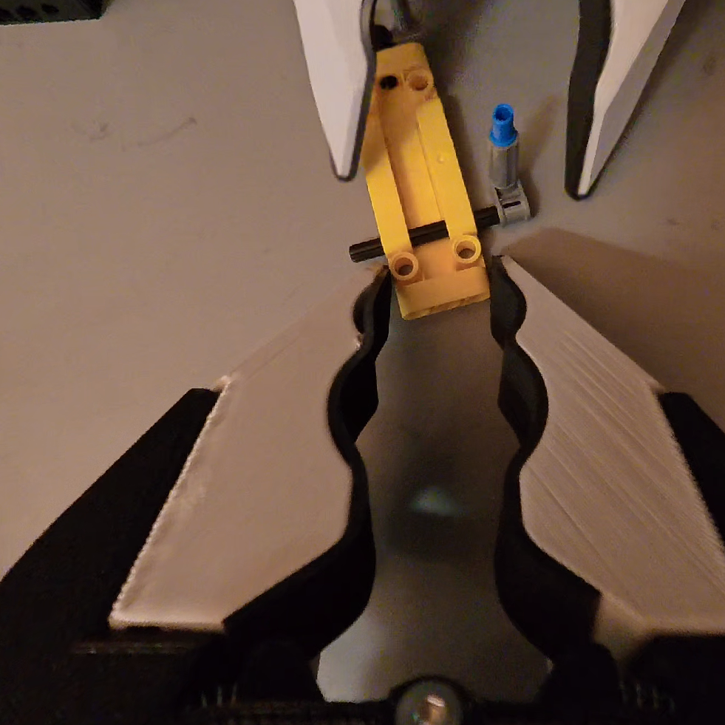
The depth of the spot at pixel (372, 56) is 13cm.
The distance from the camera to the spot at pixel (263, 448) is 9cm.
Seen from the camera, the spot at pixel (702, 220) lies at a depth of 14cm.
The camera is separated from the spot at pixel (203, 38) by 18cm.
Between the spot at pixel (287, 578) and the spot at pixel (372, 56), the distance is 11cm.
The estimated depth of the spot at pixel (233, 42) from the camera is 18cm.
